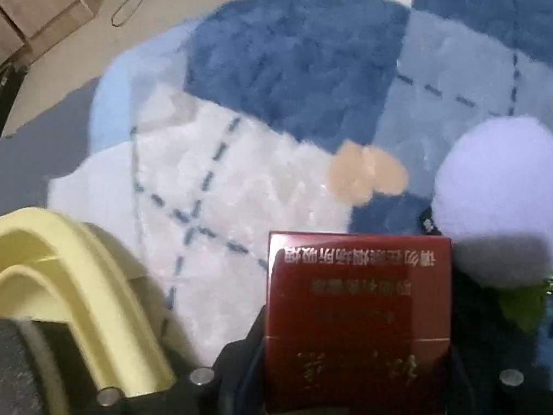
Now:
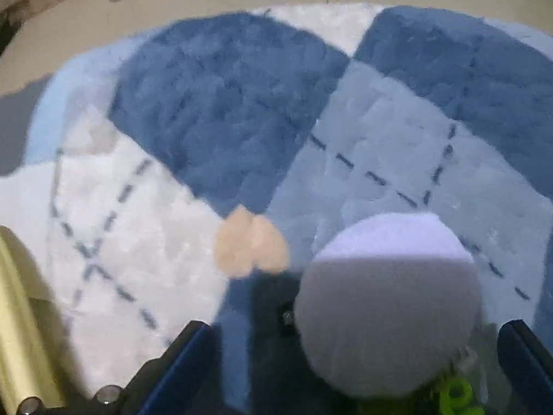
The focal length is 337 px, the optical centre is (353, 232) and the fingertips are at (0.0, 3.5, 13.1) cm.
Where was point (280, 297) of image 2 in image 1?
[405, 215]
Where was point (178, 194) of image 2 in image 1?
[279, 142]
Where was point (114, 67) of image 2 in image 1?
[175, 47]
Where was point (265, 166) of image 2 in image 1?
[361, 104]
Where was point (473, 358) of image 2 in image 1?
out of view
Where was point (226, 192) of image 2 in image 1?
[330, 131]
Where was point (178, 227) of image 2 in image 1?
[287, 170]
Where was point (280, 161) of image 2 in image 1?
[374, 98]
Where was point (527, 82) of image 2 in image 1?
out of view
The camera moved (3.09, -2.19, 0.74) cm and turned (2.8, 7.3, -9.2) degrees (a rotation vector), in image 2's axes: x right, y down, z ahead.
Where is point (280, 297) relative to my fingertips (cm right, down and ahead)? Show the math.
Same point in image 1: (405, 215)
Lens distortion: small
Corrected for the turn = (405, 215) rotated by (-2.8, -7.3, 9.2) degrees = (363, 237)
Shift in x = 363 - 280 = 83 px
Pixels from centre = 363 - 353 = 10 px
Depth = (focal length * move right - pixels from centre * move ahead) / shift = (337 * 3.09 - 10 * 0.74) / 83 = (1041.33 - 7.4) / 83 = 1033.93 / 83 = 12.5 cm
Right of the camera: about -2.8 cm
Down from the camera: about 2.5 cm
From the fingertips = (right, down, depth) - fingertips = (-2.8, 2.5, 12.5) - (0.0, 3.5, 13.1) = (-2.8, -1.0, -0.6) cm
If I closed now, would that point be between the fingertips? maybe
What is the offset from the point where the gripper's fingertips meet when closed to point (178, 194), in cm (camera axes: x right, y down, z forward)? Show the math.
Same point in image 1: (279, 142)
Lens distortion: too large to triangulate
Estimated depth: about 12.6 cm
Right of the camera: about -7.3 cm
Down from the camera: about -1.6 cm
From the fingertips = (right, down, depth) - fingertips = (-7.3, -1.6, 12.6) - (0.0, 3.5, 13.1) = (-7.3, -5.1, -0.5) cm
If I closed now, would that point be between the fingertips? no
